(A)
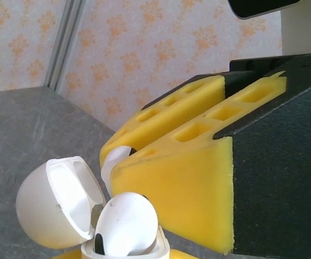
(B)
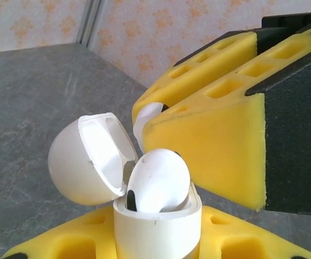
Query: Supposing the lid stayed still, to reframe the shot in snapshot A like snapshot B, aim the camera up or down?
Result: down
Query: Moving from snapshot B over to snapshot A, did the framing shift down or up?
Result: up
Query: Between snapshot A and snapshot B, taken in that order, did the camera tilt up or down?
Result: down
